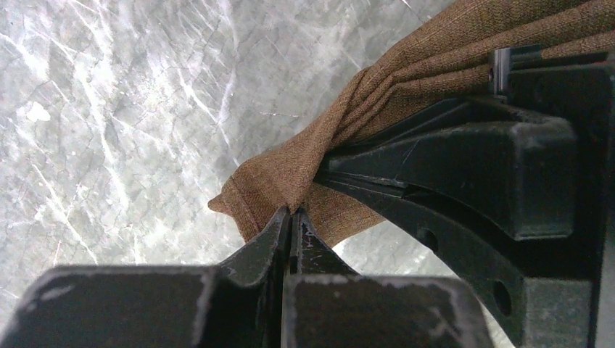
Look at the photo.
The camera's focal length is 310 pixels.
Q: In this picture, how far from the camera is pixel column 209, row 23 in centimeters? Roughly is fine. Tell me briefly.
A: It's about 16cm away.
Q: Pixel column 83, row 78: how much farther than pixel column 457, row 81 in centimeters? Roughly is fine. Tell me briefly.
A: by 3cm
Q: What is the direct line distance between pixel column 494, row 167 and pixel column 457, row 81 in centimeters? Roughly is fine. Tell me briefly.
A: 9cm
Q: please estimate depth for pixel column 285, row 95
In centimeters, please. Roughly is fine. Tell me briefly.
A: Close to 17cm.
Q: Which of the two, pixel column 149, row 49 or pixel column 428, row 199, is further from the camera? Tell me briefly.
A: It would be pixel column 149, row 49.
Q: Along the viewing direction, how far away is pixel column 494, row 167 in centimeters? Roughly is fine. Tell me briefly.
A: Pixel column 494, row 167 sits about 7cm away.
